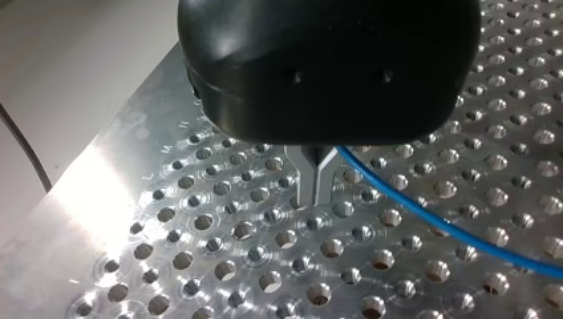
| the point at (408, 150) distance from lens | 19.5 centimetres. |
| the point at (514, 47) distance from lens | 23.6 centimetres. |
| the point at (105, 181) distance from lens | 21.1 centimetres. |
